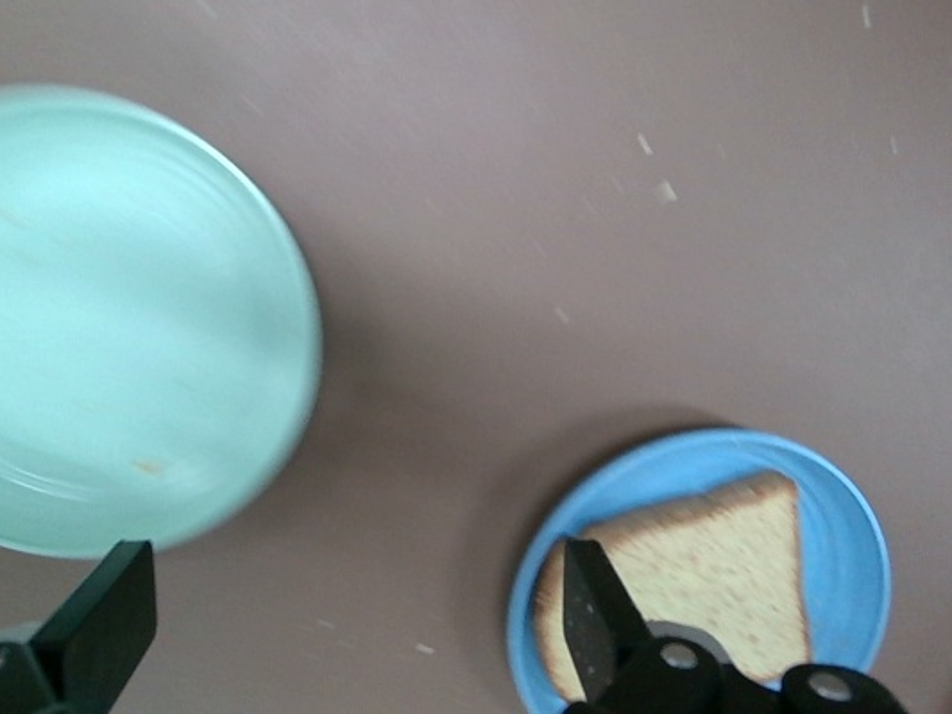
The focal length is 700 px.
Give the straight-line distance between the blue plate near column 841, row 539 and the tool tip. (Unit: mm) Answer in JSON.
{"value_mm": 314}
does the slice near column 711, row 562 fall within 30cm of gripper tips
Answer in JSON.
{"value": true}
